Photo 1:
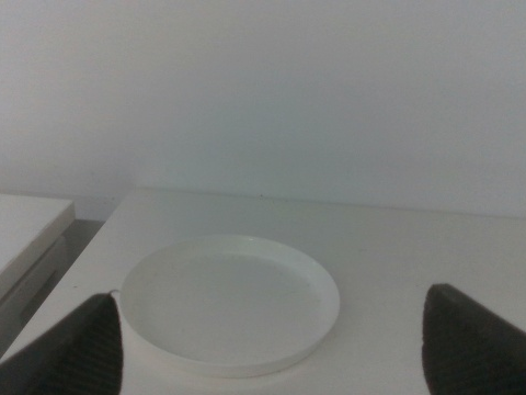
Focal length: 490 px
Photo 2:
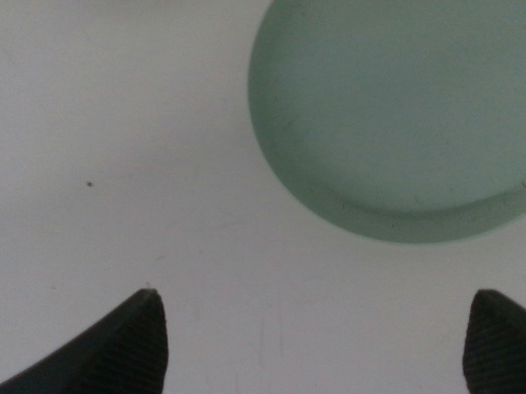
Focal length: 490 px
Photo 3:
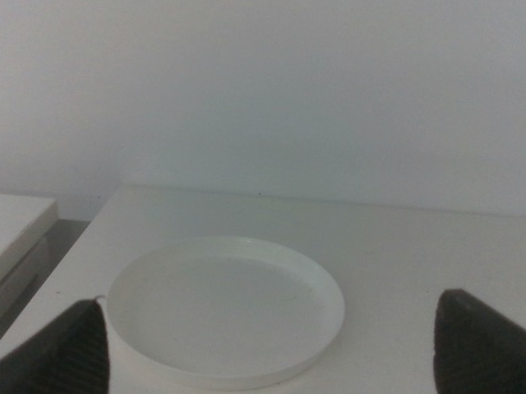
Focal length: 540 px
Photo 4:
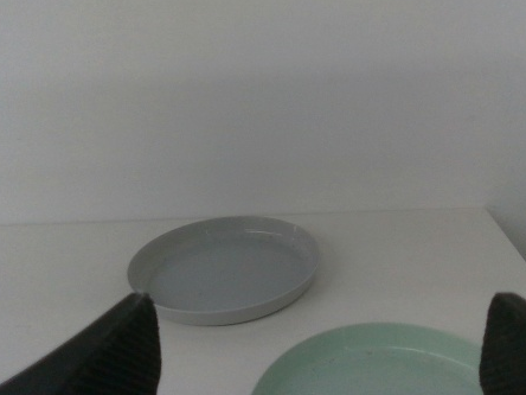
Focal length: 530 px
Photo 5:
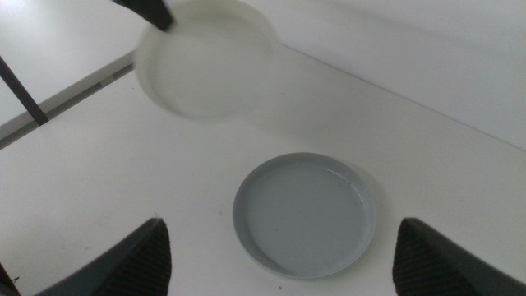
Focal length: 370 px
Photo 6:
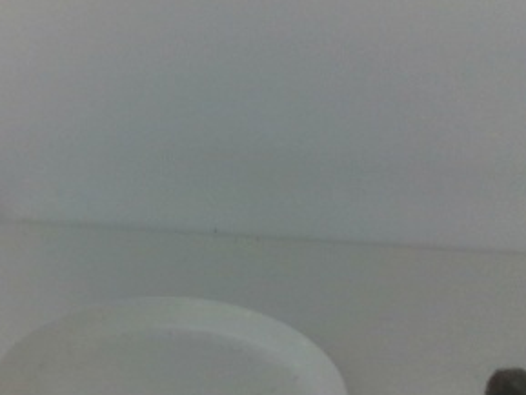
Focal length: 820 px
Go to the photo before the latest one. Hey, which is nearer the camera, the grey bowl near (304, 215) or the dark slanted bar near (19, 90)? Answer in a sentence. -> The grey bowl is closer to the camera.
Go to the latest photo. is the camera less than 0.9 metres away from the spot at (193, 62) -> yes
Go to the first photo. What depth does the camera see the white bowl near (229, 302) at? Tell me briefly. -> Approximately 0.433 metres.
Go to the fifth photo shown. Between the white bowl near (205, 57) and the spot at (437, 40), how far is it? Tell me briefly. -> approx 0.328 metres
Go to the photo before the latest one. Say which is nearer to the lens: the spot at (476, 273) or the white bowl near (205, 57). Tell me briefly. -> Looks like the spot at (476, 273).
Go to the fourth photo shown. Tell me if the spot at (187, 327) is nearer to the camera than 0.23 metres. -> no
